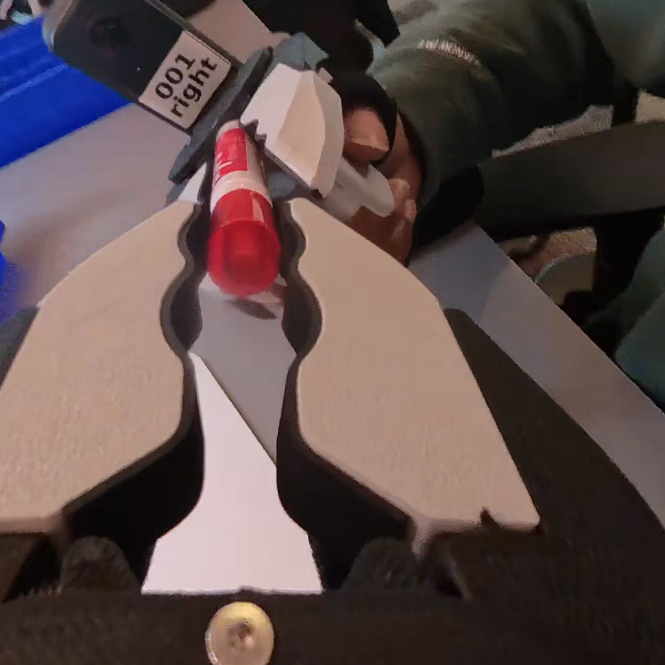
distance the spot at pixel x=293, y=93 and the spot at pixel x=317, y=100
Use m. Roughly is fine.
0.01 m
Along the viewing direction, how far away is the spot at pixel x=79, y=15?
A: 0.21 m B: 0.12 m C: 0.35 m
A
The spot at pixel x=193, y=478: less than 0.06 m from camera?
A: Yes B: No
B
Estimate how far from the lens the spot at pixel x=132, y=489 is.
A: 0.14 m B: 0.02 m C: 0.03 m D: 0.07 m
D
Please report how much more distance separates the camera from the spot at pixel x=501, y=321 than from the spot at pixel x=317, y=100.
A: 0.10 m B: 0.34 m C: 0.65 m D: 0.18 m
D
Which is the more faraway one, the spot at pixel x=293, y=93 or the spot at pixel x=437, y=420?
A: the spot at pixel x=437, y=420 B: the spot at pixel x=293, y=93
B
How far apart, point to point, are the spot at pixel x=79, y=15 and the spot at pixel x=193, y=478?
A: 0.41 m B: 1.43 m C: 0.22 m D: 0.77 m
C
